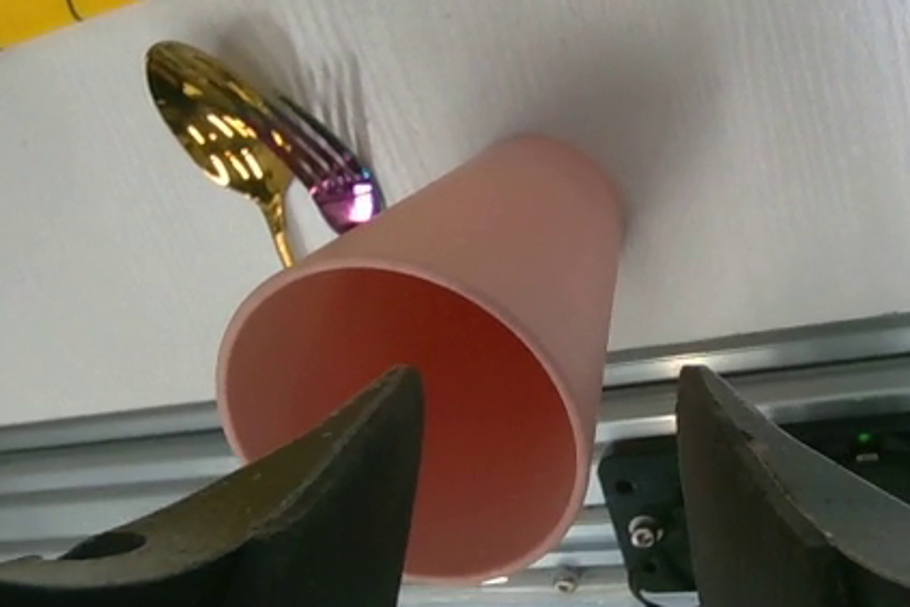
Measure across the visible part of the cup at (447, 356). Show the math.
Physical size: about 8.3 cm
Endpoints: (368, 222), (556, 541)
Apparent size = sqrt((556 - 368)^2 + (541 - 222)^2) = 370 px
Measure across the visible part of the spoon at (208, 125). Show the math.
Physical size: about 7.2 cm
Endpoints: (147, 54), (284, 214)
Apparent size = sqrt((284 - 147)^2 + (214 - 54)^2) = 211 px
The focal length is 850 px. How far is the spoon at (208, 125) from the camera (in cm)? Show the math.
Distance = focal length * physical size / apparent size = 850 * 7.2 / 211 = 29.0 cm
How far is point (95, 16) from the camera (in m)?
0.301
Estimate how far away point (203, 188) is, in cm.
32.3
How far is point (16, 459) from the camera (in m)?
0.421
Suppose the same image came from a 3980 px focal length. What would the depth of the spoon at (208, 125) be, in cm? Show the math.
Distance = focal length * physical size / apparent size = 3980 * 7.2 / 211 = 135.8 cm
